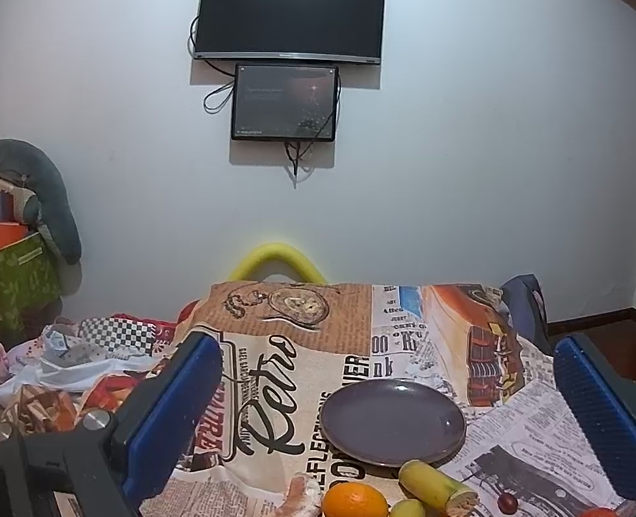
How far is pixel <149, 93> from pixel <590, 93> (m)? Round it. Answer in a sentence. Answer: The estimated distance from pixel <590, 93> to pixel <149, 93> is 2.05 meters.
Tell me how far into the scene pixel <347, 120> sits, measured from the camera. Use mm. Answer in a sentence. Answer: Pixel <347, 120> has a depth from the camera of 1502 millimeters.
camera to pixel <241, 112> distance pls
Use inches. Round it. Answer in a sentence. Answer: Relative to the camera, pixel <241, 112> sits at a depth of 55 inches.
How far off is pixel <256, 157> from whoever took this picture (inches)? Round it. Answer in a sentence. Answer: Pixel <256, 157> appears at a camera distance of 60 inches.
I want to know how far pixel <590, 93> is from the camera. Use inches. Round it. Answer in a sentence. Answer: In this image, the depth of pixel <590, 93> is roughly 61 inches.
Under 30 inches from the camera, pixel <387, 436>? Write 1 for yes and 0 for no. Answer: 1
